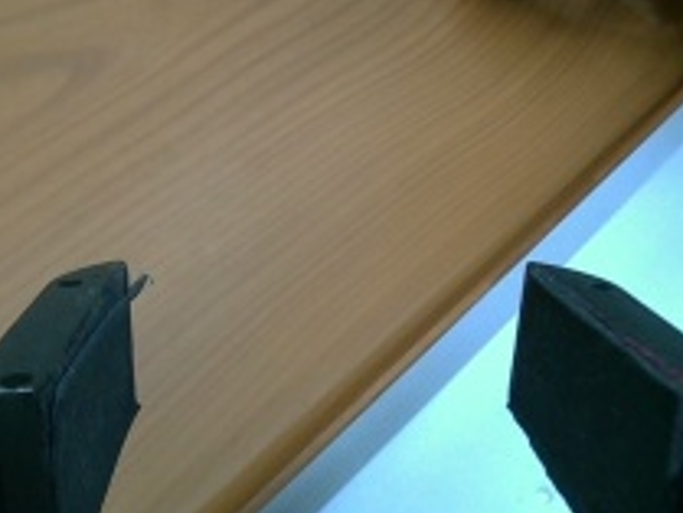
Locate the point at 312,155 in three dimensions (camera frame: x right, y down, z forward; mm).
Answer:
(-9, -27, 195)

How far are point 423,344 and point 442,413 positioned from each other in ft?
0.066

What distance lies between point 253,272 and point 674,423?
0.113 meters

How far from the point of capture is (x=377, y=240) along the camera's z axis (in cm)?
18.5

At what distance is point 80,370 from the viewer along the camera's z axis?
2.94 inches

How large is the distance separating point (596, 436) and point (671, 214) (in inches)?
5.75

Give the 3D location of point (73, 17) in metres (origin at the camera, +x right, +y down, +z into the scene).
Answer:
(-0.079, -0.070, 0.202)

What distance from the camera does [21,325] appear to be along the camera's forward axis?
7.8cm

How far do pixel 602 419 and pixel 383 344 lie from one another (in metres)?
0.087

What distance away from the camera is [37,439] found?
0.219ft

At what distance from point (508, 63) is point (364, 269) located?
92mm

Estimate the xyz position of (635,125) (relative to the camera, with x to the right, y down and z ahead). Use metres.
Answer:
(0.087, -0.039, 0.225)

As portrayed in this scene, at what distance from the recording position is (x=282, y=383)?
0.159 metres

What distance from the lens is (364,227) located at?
0.186m

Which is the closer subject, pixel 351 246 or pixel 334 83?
pixel 351 246

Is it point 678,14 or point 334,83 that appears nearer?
point 334,83

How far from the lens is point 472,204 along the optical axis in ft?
0.648

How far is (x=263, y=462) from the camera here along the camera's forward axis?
0.488 ft

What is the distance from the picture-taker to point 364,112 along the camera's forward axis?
207 millimetres

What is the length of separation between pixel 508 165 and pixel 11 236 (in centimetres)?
13.5

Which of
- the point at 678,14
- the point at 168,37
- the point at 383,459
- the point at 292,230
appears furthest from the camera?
the point at 678,14

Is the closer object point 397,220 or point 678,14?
point 397,220

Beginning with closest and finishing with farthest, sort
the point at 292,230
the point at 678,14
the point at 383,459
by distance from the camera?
the point at 383,459 < the point at 292,230 < the point at 678,14
